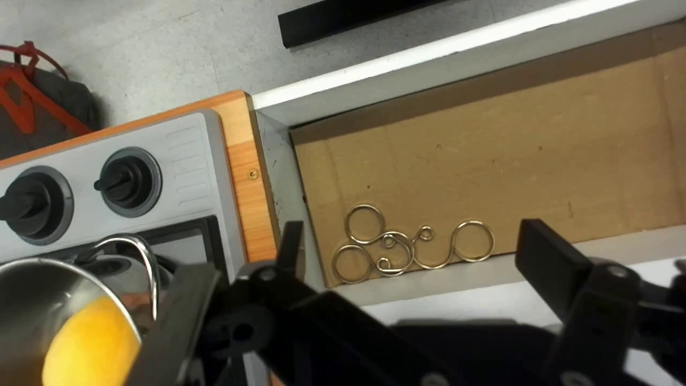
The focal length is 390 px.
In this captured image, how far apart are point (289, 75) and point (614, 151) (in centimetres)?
67.1

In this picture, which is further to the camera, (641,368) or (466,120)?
(466,120)

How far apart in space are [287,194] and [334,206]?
5.3 centimetres

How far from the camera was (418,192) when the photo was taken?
1.122ft

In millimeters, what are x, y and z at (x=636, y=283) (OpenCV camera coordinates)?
(83, 26, 111)

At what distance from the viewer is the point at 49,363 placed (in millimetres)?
195

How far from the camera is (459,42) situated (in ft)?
0.844

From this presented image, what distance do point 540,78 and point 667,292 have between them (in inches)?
9.78

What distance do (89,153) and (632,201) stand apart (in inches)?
16.31

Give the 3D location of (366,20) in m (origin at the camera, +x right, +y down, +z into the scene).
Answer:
(0.051, -0.353, 0.803)

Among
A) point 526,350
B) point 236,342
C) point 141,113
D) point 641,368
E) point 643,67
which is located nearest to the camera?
point 526,350

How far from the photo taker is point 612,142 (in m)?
0.311

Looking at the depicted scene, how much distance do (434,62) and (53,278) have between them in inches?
10.32

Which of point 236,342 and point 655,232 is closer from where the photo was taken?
point 236,342

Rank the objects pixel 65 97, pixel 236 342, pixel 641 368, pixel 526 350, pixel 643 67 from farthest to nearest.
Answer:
pixel 65 97, pixel 643 67, pixel 641 368, pixel 236 342, pixel 526 350

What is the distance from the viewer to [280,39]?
85.3cm

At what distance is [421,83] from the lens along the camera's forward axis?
0.297 metres

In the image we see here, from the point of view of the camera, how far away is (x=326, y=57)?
2.742 feet

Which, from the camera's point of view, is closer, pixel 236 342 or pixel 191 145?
pixel 236 342

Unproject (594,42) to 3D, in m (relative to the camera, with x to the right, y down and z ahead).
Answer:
(0.196, -0.117, 0.306)

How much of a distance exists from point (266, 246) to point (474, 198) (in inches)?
7.09

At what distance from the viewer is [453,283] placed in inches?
10.82

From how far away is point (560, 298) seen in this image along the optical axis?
131 mm
